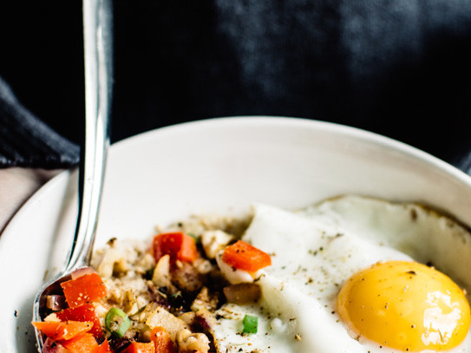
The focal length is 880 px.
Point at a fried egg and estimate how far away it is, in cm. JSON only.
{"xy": [379, 339], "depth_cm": 25.9}
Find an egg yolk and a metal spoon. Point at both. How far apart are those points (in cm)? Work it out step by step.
Egg yolk: pixel (406, 307), depth: about 25.8 cm
Metal spoon: pixel (92, 120), depth: about 27.8 cm
Difference in the image plane: about 11.2 cm
Depth difference = 27.8 - 25.8 = 2.0 cm
Total distance = sqrt(difference in the image plane^2 + depth difference^2) = sqrt(11.2^2 + 2.0^2) = 11.4 cm
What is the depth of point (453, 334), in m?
0.26
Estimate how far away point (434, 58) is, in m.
0.37
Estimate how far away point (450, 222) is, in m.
0.28
